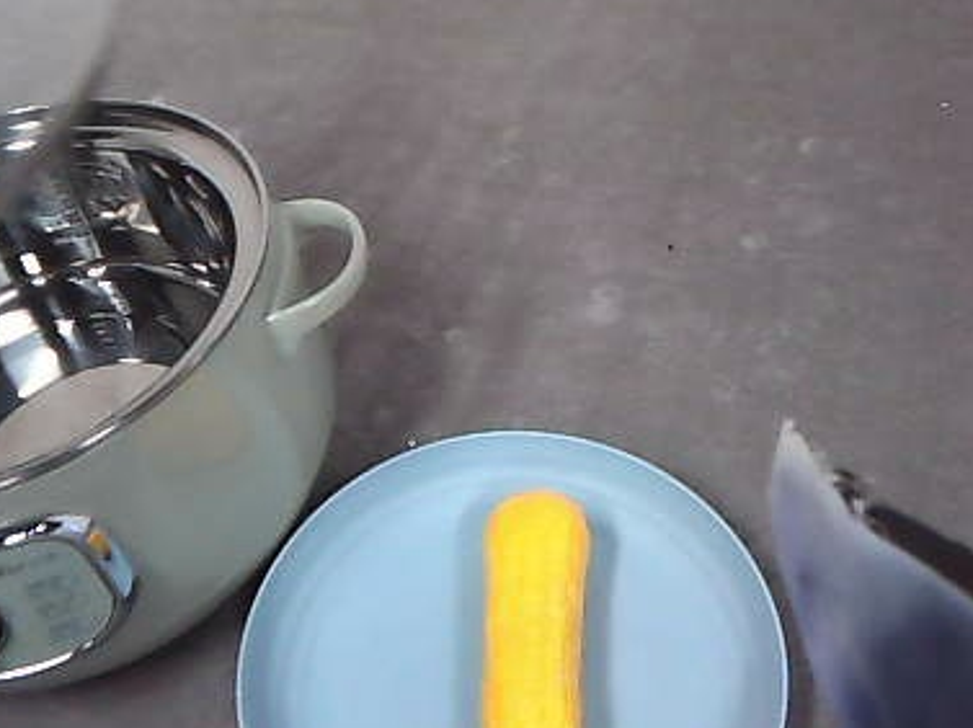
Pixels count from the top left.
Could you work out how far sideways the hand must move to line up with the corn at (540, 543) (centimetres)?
right by 6.2 cm
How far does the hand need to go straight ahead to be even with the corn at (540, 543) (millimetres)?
256 mm
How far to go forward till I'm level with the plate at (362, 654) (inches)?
10.0 in
